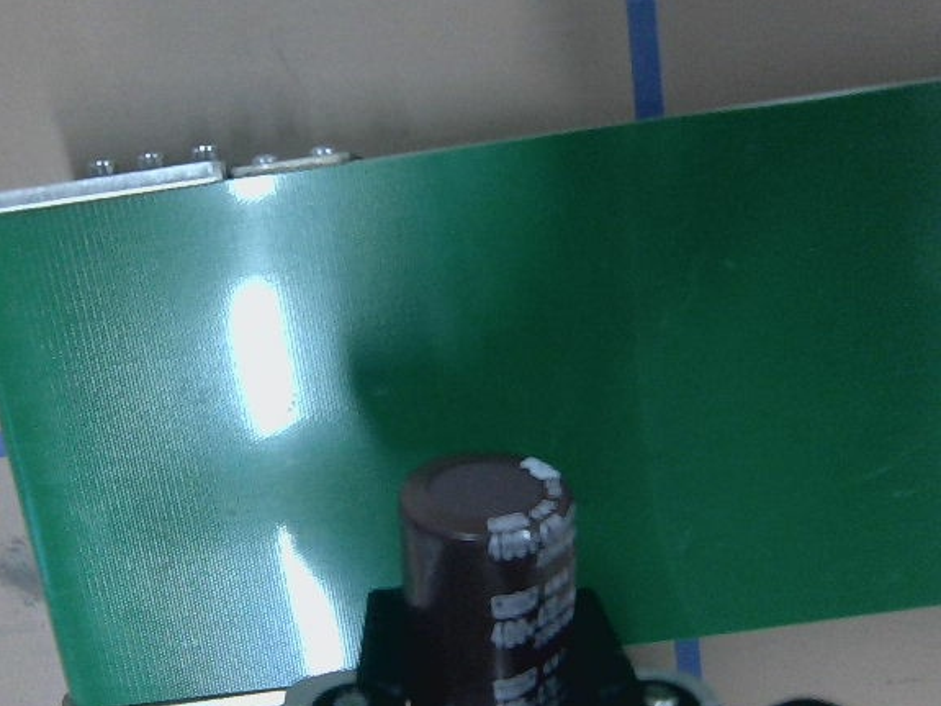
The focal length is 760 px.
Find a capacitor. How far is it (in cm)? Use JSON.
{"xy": [488, 518], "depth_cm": 12.4}
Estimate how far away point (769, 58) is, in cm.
25.9
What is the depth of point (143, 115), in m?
0.262
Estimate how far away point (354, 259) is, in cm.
20.7
